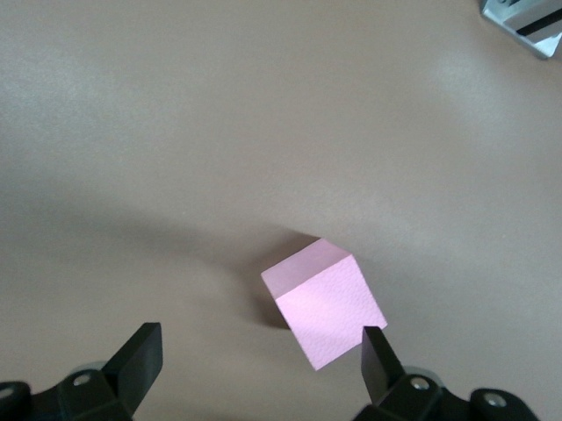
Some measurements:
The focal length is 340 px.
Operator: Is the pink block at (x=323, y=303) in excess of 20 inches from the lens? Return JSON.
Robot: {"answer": false}
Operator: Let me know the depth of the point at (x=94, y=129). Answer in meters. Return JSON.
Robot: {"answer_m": 0.244}
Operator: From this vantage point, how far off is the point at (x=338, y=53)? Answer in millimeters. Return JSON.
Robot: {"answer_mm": 273}
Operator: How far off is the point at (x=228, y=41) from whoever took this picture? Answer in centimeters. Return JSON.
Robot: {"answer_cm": 25.6}
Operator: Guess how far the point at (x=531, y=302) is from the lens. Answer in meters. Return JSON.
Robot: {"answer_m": 0.335}
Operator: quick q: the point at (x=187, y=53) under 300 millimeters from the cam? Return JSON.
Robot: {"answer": true}
